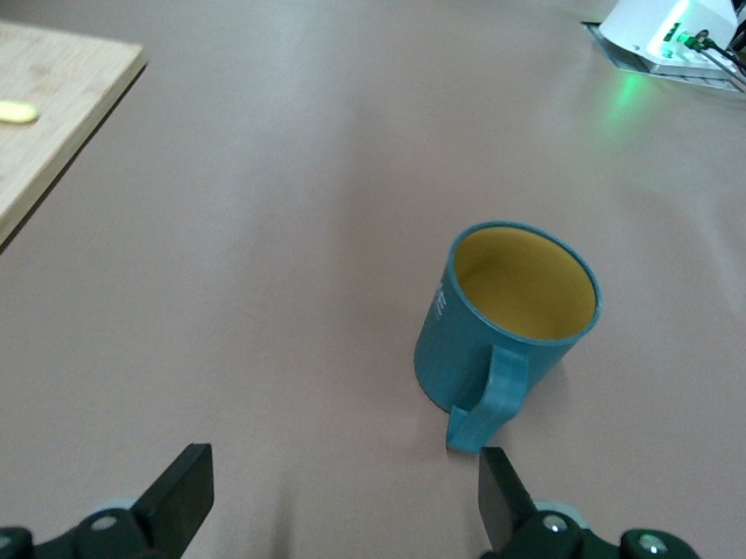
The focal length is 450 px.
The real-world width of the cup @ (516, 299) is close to 0.066 metres.
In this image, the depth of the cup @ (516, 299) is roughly 0.274 metres.
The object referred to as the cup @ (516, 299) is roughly 0.115 metres long.
